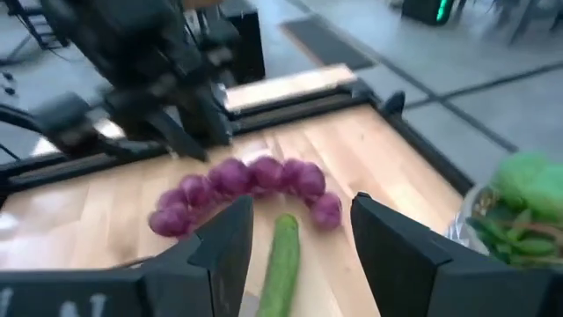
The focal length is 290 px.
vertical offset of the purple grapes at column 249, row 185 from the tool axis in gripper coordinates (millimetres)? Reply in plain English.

Go 131 millimeters down.

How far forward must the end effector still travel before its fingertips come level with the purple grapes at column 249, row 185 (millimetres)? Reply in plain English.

282 millimeters ahead.

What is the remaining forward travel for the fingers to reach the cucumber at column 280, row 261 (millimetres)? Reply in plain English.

178 millimeters forward.

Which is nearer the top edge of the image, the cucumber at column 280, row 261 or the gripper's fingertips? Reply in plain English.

The gripper's fingertips are closer to the top edge than the cucumber at column 280, row 261.

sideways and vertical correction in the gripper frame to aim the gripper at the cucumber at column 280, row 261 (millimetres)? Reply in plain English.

Move 11 millimeters left and 181 millimeters down.

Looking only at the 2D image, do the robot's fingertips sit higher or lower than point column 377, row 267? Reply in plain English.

In the 2D image, the robot's fingertips appear higher than point column 377, row 267.

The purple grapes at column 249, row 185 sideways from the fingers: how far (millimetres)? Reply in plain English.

Something like 57 millimeters left.

